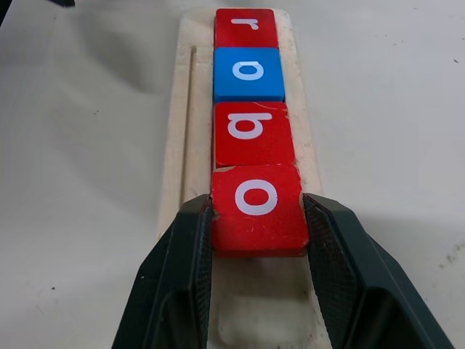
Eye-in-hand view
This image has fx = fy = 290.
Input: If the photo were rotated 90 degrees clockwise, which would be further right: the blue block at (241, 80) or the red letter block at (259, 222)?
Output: the blue block
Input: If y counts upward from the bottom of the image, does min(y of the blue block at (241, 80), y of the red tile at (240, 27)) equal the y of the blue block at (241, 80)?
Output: yes
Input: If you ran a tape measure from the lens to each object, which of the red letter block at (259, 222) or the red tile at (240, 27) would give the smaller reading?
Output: the red letter block
